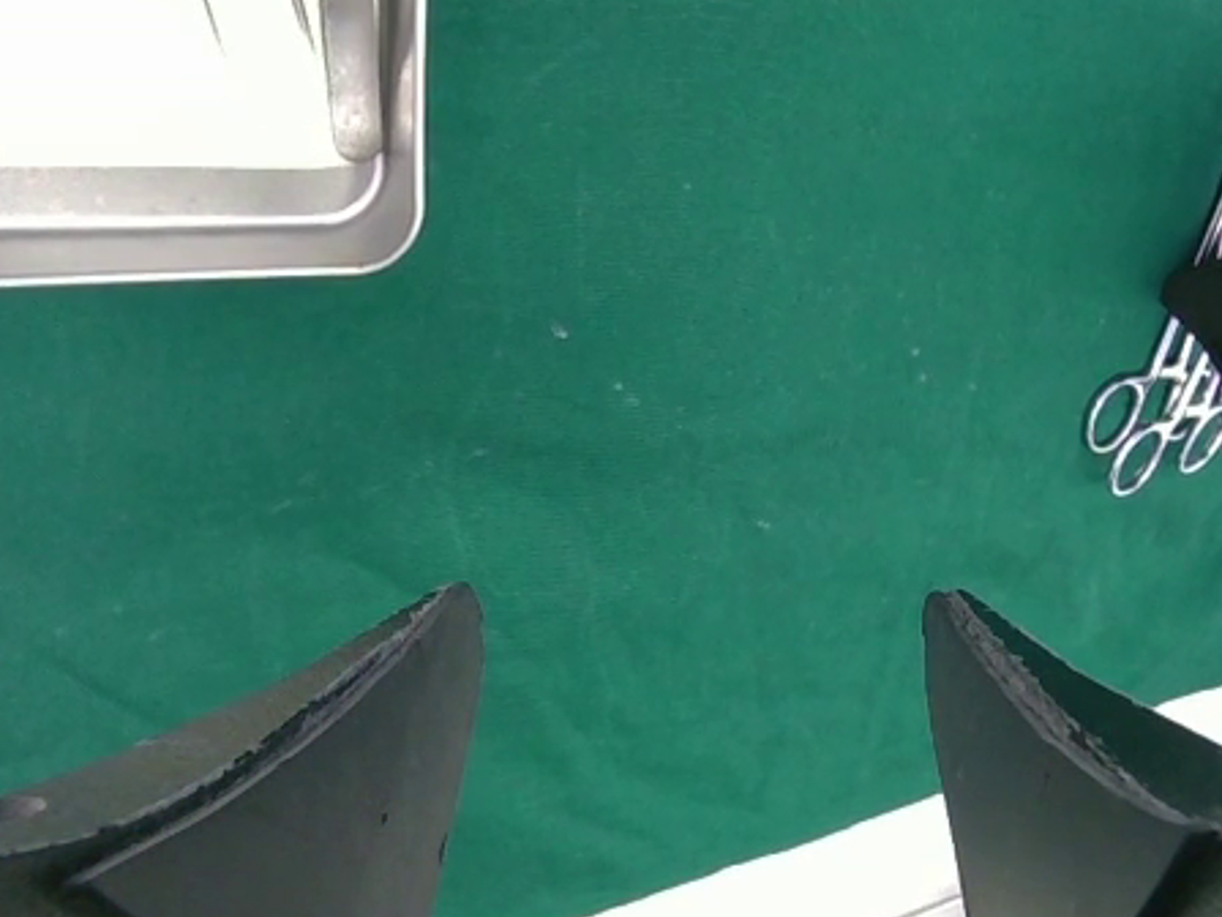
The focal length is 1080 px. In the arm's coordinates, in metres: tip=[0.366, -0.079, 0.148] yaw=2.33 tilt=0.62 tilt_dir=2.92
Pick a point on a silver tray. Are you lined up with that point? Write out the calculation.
Silver tray: at (151, 23)
Spot straight below the gripper: (434, 298)
Gap right in the image: about -0.043 m
Gap up in the image: about 0.063 m
Image right, in the arm's axes = (cos(yaw), sin(yaw)) = (cos(2.33), sin(2.33)) = (-0.688, 0.725)
Image up, in the arm's axes = (-sin(yaw), cos(yaw)) = (-0.725, -0.688)
Move = gap right * image right + gap up * image up = -0.043 * (-0.688, 0.725) + 0.063 * (-0.725, -0.688) = (-0.016, -0.075) m
New position = tip + move = (0.366, -0.079) + (-0.016, -0.075) = (0.350, -0.154) m
Length of the move = sqrt((-0.016)^2 + (-0.075)^2) = 0.077 m
Lined up (within 0.02 m)? 0.077 >= 0.02, so no
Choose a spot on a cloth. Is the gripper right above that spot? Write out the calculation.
Cloth: at (836, 129)
Spot straight below the gripper: (434, 298)
Gap right in the image: about 0.110 m
Gap up in the image: about 0.025 m
Image right, in the arm's axes = (cos(yaw), sin(yaw)) = (cos(2.33), sin(2.33)) = (-0.688, 0.725)
Image up, in the arm's axes = (-sin(yaw), cos(yaw)) = (-0.725, -0.688)
Move = gap right * image right + gap up * image up = 0.110 * (-0.688, 0.725) + 0.025 * (-0.725, -0.688) = (-0.094, 0.063) m
New position = tip + move = (0.366, -0.079) + (-0.094, 0.063) = (0.272, -0.016) m
Length of the move = sqrt((-0.094)^2 + 0.063^2) = 0.113 m
Lined up (within 0.02 m)? 0.113 >= 0.02, so no
